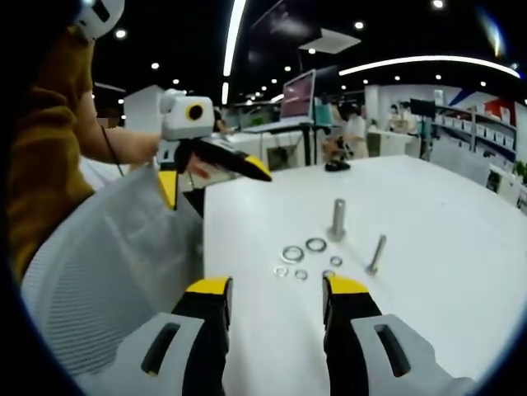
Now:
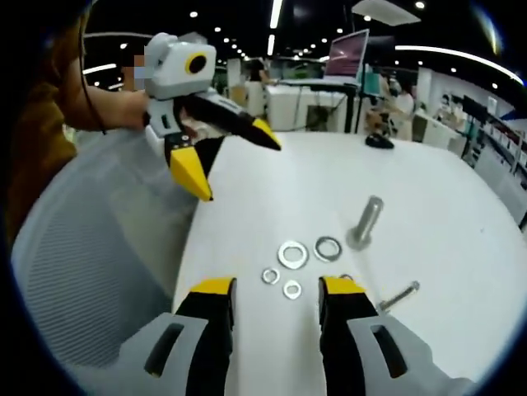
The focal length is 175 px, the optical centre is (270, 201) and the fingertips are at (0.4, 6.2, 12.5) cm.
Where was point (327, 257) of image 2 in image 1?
[316, 250]
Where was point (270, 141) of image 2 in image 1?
[262, 174]
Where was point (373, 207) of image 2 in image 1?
[339, 206]
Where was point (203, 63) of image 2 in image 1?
[201, 112]
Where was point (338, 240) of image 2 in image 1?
[322, 238]
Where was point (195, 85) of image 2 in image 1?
[197, 130]
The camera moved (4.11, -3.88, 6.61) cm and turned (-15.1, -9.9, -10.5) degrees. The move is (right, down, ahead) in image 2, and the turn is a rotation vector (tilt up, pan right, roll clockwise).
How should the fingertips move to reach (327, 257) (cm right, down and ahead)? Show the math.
In image 1: (316, 250)
Lens distortion: small
With the camera's turn undone = (316, 250) rotated by (15.1, 9.9, 10.5) degrees = (341, 215)
Disparity in y = 215 - 257 = -42 px
Pixels from centre = 215 - 201 = 14 px
Depth = (focal length * move down - pixels from centre * move ahead) / disparity = (175 * (-3.88) - 14 * 6.61) / (-42) = (-679 - 92.54) / (-42) = -771.54 / (-42) = 18.4 cm
Right of the camera: about 6.5 cm
Down from the camera: about 6.4 cm
Offset = (right, down, depth) - fingertips = (6.5, 6.4, 18.4) - (0.4, 6.2, 12.5) = (6.1, 0.2, 5.9) cm
Between the fingers? no
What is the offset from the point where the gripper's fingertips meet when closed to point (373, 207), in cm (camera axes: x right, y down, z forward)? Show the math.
In image 1: (339, 206)
Lens distortion: large, but it mostly cancels out here
With the camera's turn undone = (339, 206) rotated by (15.1, 9.9, 10.5) degrees = (381, 175)
Disparity in y = 175 - 207 = -32 px
Pixels from centre = 175 - 201 = -26 px
Depth = (focal length * move down - pixels from centre * move ahead) / disparity = (175 * (-3.88) - (-26) * 6.61) / (-32) = (-679 - (-171.86)) / (-32) = -507.14 / (-32) = 15.8 cm
Right of the camera: about 10.6 cm
Down from the camera: about 0.6 cm
Offset = (right, down, depth) - fingertips = (10.6, 0.6, 15.8) - (0.4, 6.2, 12.5) = (10.2, -5.6, 3.3) cm
Between the fingers? no
